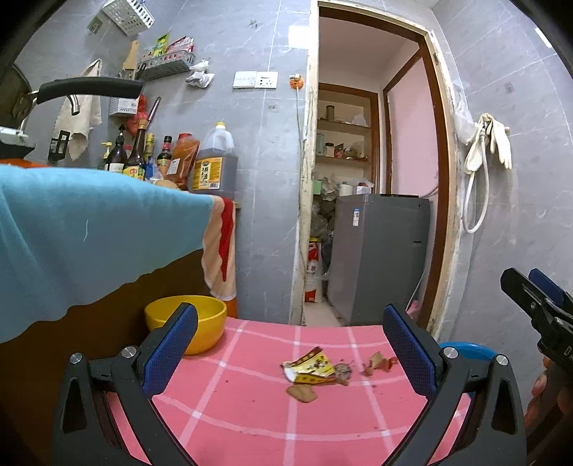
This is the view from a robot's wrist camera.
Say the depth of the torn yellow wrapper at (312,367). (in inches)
10.9 inches
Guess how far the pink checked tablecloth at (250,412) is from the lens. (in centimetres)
19.5 centimetres
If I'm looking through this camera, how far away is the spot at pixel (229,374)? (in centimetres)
25.7 centimetres
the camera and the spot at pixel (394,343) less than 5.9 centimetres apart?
No
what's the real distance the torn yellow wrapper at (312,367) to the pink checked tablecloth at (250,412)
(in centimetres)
11.3 centimetres
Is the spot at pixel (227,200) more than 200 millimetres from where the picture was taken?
Yes
